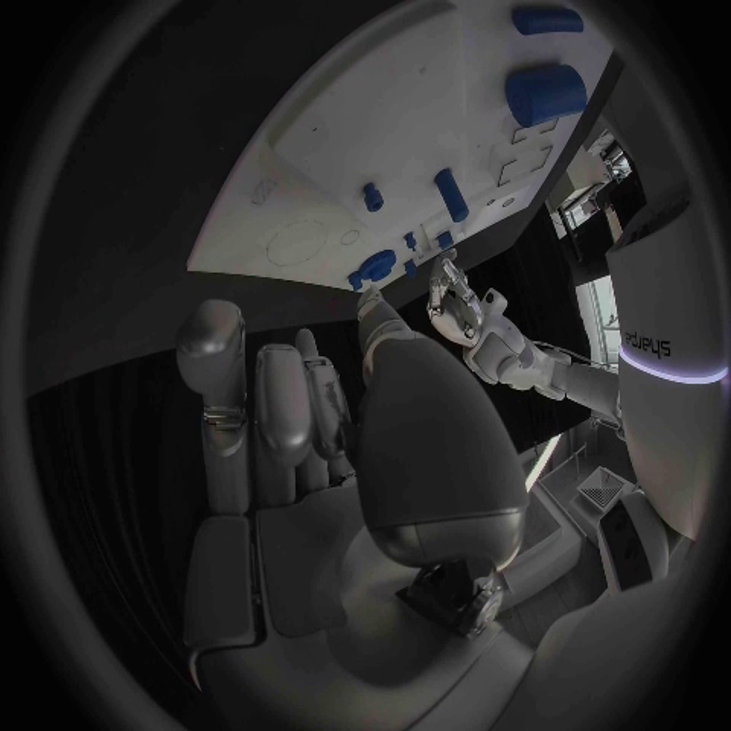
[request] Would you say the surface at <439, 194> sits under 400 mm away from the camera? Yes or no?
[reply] yes
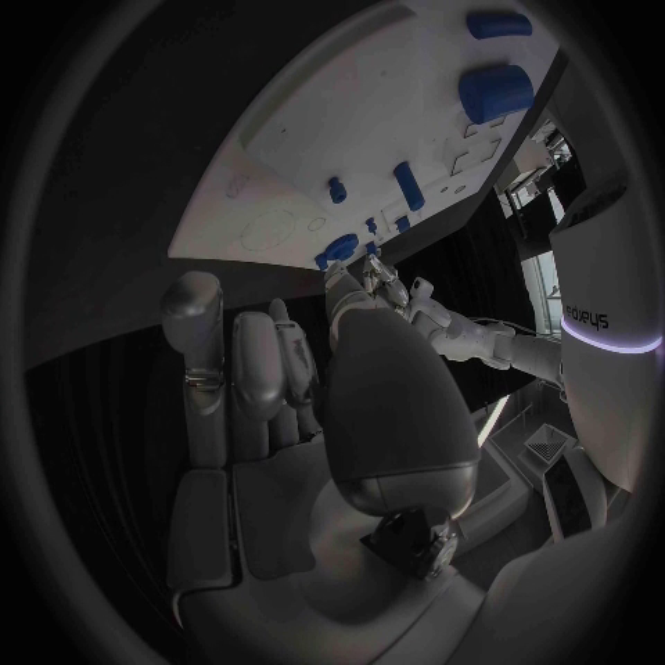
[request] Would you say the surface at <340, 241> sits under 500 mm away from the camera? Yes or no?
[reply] yes
